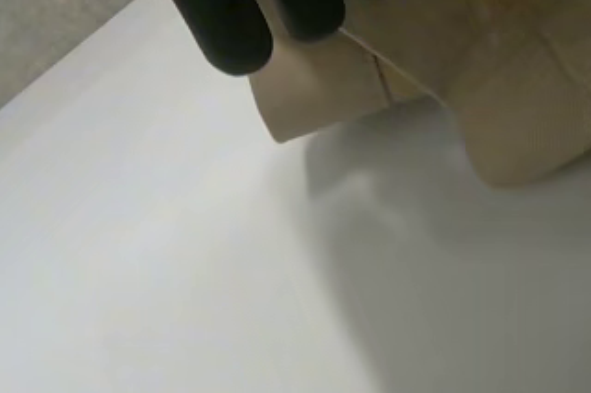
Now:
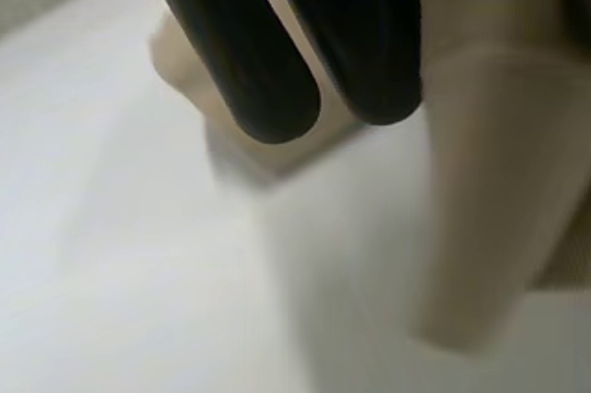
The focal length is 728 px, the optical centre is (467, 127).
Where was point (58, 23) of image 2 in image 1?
[67, 71]
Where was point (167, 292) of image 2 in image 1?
[296, 292]
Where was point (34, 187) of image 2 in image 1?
[97, 224]
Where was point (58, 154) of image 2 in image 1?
[113, 187]
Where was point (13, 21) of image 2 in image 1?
[17, 80]
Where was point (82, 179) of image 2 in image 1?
[150, 205]
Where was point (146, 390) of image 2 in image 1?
out of view
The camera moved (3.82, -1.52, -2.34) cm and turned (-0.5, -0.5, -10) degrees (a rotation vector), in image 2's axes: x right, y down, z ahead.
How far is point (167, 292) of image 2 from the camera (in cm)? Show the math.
Match in image 1: (296, 292)
Lens distortion: small
Without the rotation = (296, 292) rotated by (0.5, 0.5, 10) degrees = (278, 254)
Shift in x = 278 - 167 = 111 px
Pixels from centre = 278 - 467 = -189 px
Depth = (focal length × move right - pixels from centre × move ahead) / shift = (728 × 3.82 - (-189) × (-2.34)) / 111 = (2780.96 - 442.26) / 111 = 2338.7 / 111 = 21.1 cm
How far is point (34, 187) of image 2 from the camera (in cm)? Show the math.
Match in image 1: (97, 224)
Lens distortion: small
Without the rotation = (97, 224) rotated by (0.5, 0.5, 10) degrees = (95, 152)
Shift in x = 95 - 34 = 61 px
Pixels from centre = 95 - 467 = -372 px
Depth = (focal length × move right - pixels from centre × move ahead) / shift = (728 × 3.82 - (-372) × (-2.34)) / 61 = (2780.96 - 870.48) / 61 = 1910.48 / 61 = 31.3 cm
